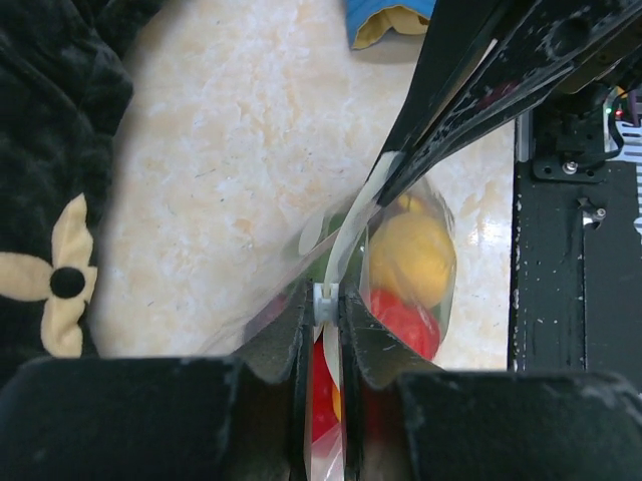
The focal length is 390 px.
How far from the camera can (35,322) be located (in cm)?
32.9

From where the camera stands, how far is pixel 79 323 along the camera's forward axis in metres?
0.368

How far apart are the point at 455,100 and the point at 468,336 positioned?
306 mm

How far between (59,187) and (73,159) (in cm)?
3.2

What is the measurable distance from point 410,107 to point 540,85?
0.036m

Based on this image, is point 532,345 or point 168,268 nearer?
point 532,345

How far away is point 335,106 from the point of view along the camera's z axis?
0.442m

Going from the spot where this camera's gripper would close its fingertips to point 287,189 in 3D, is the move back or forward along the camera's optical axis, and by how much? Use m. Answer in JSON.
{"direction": "forward", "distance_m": 0.274}

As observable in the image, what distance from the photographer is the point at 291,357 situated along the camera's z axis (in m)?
0.079

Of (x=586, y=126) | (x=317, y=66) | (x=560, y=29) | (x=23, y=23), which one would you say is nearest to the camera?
(x=560, y=29)

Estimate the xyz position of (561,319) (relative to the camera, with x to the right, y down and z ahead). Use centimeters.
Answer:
(22.1, 7.3, 36.4)

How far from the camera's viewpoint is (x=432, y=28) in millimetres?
105

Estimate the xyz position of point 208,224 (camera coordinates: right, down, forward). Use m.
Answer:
(-0.127, -0.017, 0.423)

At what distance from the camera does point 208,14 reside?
1.608 feet

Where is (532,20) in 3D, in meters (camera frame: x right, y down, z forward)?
(0.049, -0.053, 0.093)

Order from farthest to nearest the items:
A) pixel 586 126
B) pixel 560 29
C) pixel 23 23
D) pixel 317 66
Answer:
pixel 317 66, pixel 586 126, pixel 23 23, pixel 560 29

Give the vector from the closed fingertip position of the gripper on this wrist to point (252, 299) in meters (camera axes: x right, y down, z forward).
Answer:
(-0.076, 0.040, 0.250)

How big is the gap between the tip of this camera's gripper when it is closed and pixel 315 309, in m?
0.025

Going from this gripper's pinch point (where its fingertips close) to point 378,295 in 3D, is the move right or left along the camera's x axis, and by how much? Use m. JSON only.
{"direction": "right", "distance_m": 0.029}

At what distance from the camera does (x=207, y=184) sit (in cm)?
43.4

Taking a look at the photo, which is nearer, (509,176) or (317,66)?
(509,176)

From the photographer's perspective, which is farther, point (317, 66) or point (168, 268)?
point (317, 66)

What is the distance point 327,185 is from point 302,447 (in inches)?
14.57

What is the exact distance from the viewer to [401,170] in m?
0.132

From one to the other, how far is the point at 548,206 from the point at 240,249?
0.316 metres

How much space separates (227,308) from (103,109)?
236 mm

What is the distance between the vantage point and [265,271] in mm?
405
